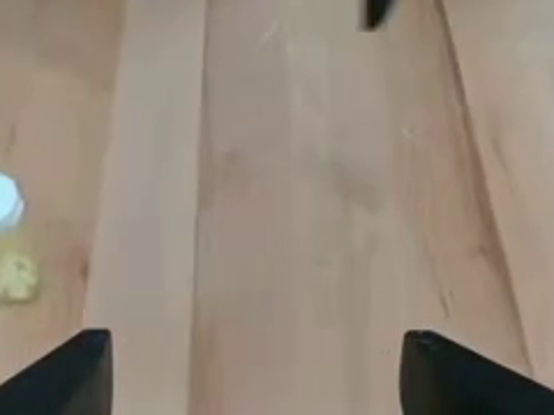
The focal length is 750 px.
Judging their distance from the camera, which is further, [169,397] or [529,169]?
[529,169]

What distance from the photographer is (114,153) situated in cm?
36.9

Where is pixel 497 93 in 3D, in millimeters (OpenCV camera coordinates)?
(116, -60, 415)

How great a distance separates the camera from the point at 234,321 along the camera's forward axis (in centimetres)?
31.8

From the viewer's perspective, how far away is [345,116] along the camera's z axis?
15.61 inches

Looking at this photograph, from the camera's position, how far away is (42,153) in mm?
366

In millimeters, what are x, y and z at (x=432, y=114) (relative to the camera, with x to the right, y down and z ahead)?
(79, -48, 402)

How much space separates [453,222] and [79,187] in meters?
0.177

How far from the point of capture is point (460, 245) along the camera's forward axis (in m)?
0.352

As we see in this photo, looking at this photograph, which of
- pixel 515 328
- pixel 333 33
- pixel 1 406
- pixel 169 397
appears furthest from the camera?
pixel 333 33

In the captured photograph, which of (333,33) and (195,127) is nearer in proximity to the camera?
(195,127)

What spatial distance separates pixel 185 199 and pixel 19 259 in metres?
0.087

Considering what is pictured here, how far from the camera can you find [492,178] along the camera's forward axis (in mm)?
378

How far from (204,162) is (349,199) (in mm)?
73

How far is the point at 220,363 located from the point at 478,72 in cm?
22.3

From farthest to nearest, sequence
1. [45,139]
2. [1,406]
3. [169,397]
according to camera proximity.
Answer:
[45,139] > [169,397] > [1,406]

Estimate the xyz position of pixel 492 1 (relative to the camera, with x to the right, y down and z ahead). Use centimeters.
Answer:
(12.6, -12.2, 46.2)

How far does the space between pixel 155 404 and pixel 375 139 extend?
176 mm

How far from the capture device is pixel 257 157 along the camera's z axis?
1.228 ft

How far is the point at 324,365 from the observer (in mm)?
309

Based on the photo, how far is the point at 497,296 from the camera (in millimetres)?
337

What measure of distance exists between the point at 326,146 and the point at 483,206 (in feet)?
0.263

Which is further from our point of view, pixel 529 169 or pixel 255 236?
pixel 529 169
